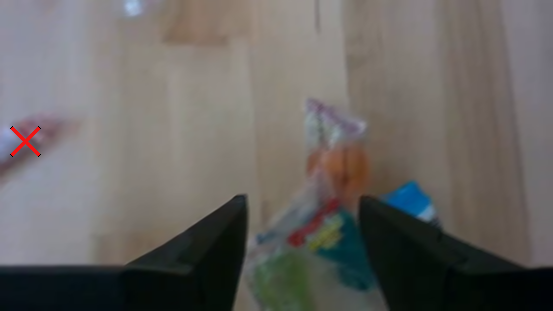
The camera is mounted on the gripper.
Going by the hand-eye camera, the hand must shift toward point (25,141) up.
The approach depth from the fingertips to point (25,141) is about 3.8 centimetres.
